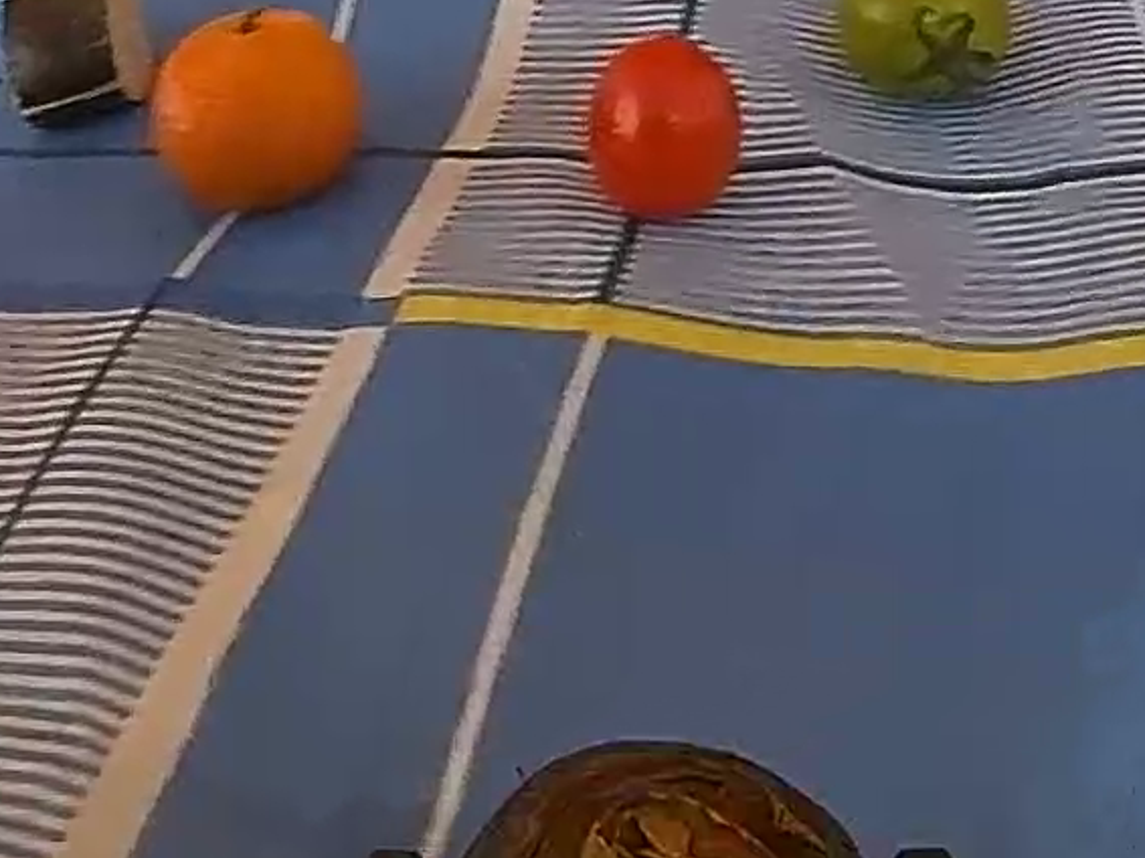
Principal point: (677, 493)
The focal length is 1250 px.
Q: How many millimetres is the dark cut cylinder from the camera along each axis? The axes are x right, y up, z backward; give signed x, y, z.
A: (-121, 104, -221)
